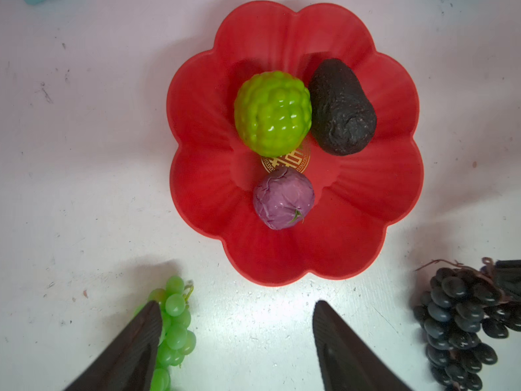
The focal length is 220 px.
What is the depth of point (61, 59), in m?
0.235
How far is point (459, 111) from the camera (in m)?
0.284
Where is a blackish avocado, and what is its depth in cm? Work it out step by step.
Pixel: (344, 114)
Edge pixels: (315, 71), (359, 151)
Span in pixels = sqrt((359 - 315)^2 + (151 - 71)^2) = 91 px
Real span: about 8.9 cm
Distance = focal length * real span / span in pixels = 220 * 8.9 / 91 = 21.5 cm
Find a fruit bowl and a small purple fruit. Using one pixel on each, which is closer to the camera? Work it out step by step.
Fruit bowl: pixel (368, 184), depth: about 25.2 cm
Small purple fruit: pixel (284, 193), depth: about 20.5 cm
Compare the depths: 20.5 < 25.2
Closer to the camera: small purple fruit
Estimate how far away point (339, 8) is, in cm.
21.7
